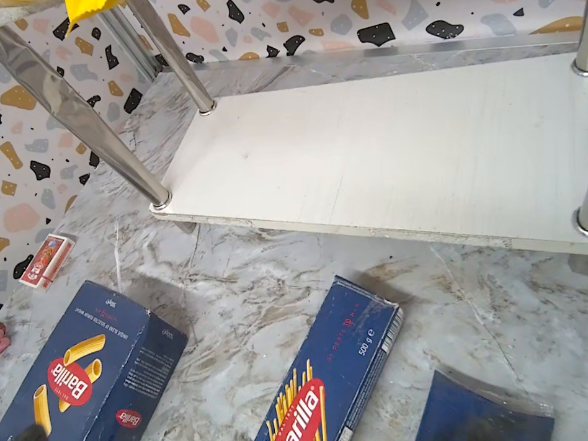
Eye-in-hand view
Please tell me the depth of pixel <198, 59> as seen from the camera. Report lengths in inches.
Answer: 33.8
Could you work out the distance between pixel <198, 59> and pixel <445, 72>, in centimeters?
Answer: 55.9
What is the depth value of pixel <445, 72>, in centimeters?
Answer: 47.2
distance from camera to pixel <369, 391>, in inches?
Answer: 14.8
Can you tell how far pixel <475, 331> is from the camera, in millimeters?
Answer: 388
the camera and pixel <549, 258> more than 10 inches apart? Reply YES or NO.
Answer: YES.
